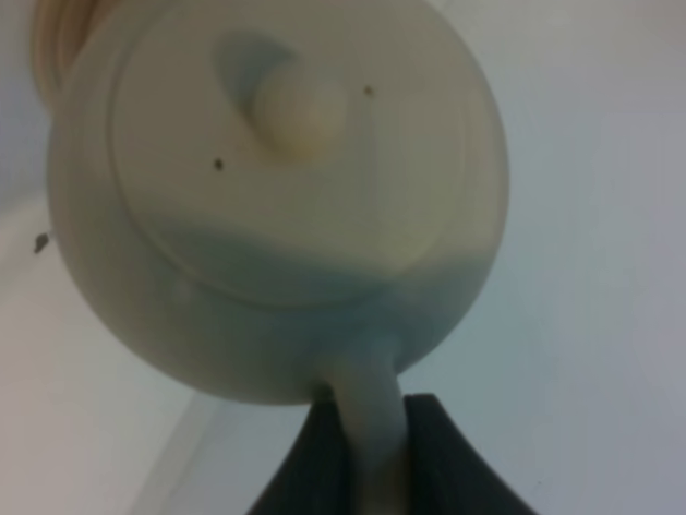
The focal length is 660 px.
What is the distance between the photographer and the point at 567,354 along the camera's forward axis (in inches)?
16.68

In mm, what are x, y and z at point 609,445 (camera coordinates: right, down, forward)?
(177, 126, 446)

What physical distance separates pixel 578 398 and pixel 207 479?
0.266m

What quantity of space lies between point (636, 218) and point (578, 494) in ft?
0.630

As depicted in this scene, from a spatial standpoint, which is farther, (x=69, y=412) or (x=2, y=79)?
(x=69, y=412)

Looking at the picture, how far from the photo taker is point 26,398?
29.8 cm

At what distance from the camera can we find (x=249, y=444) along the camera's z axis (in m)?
0.474

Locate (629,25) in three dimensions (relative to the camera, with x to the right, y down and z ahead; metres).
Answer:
(0.160, -0.129, 0.374)

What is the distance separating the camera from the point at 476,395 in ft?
1.395

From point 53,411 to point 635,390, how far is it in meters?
0.350

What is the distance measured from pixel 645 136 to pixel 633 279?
88 mm

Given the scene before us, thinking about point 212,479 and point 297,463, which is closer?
point 297,463

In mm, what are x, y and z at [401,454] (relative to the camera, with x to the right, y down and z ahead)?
(9, 31, 103)

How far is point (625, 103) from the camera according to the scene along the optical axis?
15.08 inches

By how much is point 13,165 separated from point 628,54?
0.323 metres

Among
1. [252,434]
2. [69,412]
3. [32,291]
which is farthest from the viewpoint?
[252,434]

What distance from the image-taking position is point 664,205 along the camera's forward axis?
0.404 m

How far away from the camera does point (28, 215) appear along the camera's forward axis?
23.2 cm

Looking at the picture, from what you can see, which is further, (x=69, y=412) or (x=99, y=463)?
(x=99, y=463)

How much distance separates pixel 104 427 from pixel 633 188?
0.335m

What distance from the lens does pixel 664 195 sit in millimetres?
402

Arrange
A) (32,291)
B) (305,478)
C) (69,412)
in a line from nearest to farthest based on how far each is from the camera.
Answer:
(305,478) < (32,291) < (69,412)

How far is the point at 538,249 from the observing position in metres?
0.401
